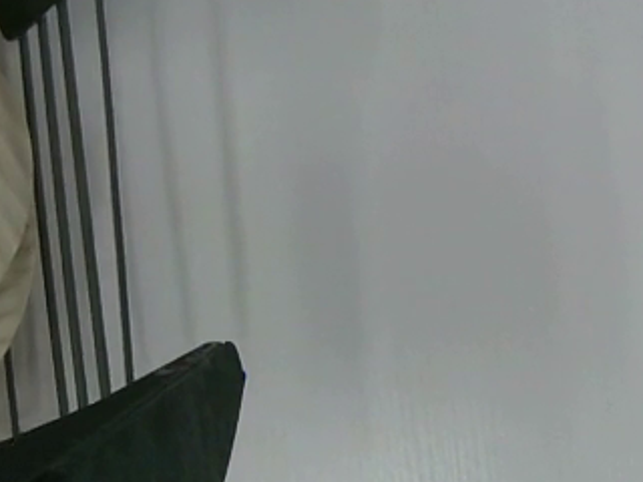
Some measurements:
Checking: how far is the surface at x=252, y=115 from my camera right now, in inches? ~14.8in.
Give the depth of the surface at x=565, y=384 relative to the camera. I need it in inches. ~15.4in.
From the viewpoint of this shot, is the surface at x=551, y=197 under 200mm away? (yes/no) No.
